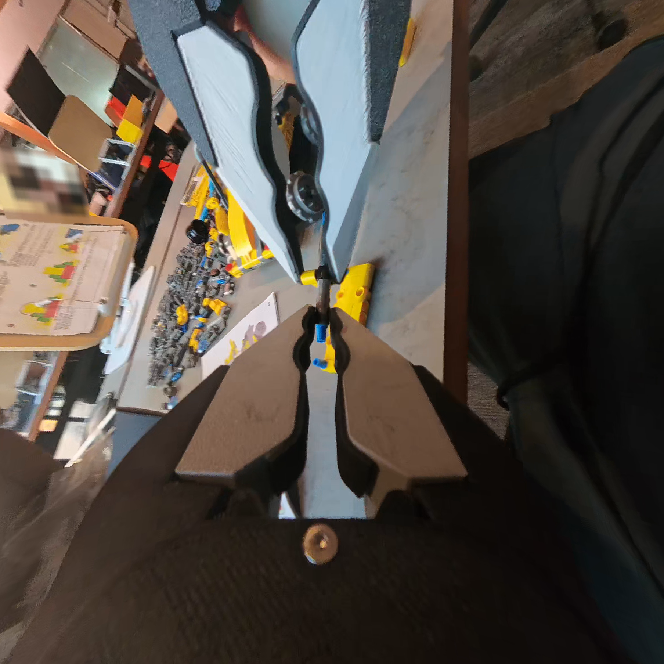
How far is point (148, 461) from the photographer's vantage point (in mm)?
65

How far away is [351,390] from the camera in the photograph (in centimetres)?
8.6

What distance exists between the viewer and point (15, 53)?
4502 mm

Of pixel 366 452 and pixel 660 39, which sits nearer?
pixel 366 452

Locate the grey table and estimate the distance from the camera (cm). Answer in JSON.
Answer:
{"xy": [406, 198], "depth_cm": 19.5}

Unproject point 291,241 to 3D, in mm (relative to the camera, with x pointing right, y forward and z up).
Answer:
(-20, 143, 44)

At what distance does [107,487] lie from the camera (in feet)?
0.20

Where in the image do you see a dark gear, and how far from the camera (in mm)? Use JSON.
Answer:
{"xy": [304, 194], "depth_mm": 232}

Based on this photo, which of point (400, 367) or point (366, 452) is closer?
point (366, 452)

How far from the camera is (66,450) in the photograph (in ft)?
5.24

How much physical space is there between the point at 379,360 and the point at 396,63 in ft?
0.32

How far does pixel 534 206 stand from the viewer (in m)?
0.22

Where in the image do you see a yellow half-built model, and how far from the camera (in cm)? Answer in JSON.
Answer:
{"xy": [238, 229], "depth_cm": 25.7}

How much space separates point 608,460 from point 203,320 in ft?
1.20

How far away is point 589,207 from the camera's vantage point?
19.2cm

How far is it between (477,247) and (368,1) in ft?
0.62

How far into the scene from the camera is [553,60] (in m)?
0.90

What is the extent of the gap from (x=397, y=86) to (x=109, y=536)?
0.31 meters

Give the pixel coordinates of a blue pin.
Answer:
(320,331)

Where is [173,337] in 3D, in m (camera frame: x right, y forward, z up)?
(-0.218, 0.400, -0.007)

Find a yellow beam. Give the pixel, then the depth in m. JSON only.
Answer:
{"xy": [357, 290], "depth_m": 0.188}

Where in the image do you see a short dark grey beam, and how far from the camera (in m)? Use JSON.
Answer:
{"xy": [323, 293], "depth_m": 0.145}

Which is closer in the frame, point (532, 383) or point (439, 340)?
point (439, 340)
